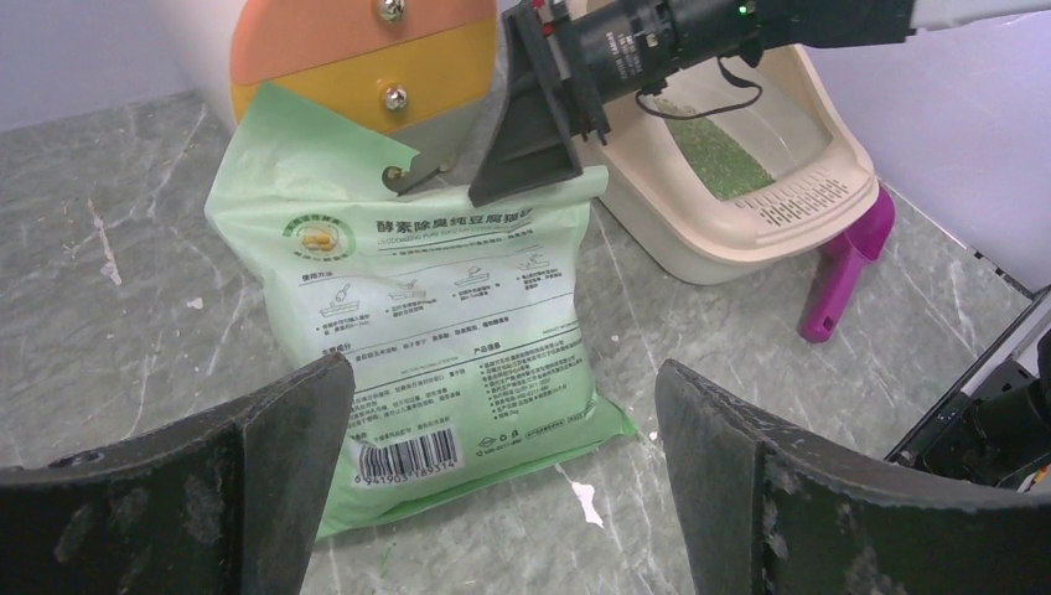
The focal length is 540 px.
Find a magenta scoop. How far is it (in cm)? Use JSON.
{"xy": [855, 247], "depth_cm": 56.7}
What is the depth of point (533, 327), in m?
0.364
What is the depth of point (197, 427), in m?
0.091
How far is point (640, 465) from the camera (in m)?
0.434
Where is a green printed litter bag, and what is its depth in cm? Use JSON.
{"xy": [422, 285], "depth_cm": 36.1}
